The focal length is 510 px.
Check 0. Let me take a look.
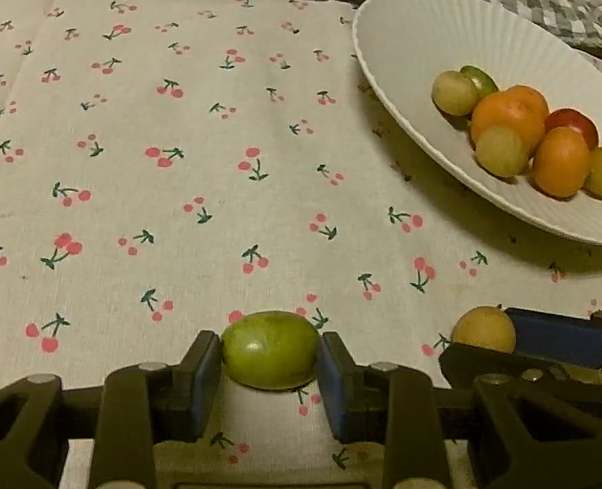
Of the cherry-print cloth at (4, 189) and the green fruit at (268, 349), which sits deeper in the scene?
cherry-print cloth
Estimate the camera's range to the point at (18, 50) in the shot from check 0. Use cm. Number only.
24.7
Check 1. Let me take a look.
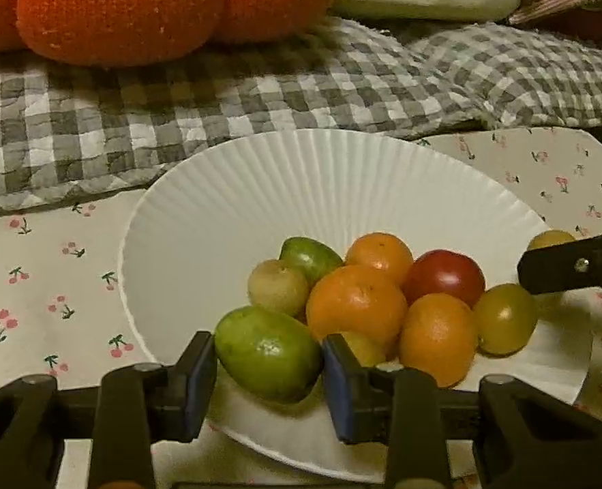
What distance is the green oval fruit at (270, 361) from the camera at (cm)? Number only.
14.4
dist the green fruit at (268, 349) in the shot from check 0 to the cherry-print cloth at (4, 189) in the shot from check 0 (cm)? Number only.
13.9
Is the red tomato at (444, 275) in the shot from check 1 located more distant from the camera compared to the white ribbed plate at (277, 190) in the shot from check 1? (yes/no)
No
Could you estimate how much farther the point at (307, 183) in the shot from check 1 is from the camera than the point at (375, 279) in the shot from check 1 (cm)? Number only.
7.7
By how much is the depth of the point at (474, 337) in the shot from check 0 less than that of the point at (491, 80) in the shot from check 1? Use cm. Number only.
26.8
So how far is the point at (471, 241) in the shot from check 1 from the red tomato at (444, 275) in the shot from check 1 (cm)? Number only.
5.9
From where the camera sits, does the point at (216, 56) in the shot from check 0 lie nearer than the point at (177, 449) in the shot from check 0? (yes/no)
No
